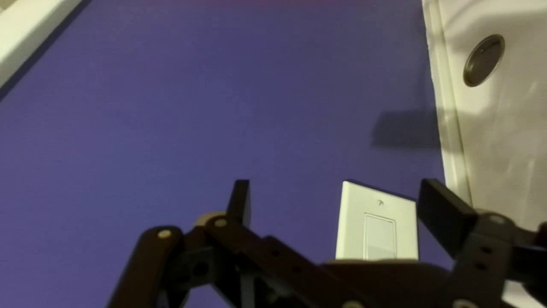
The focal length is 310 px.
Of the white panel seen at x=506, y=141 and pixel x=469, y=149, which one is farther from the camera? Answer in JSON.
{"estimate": "pixel x=469, y=149"}
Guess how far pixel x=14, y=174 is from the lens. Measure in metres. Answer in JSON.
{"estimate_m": 0.261}
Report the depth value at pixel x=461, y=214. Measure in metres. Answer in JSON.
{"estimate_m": 0.125}
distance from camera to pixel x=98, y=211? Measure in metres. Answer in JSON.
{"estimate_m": 0.259}
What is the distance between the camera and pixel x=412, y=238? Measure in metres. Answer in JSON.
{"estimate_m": 0.300}
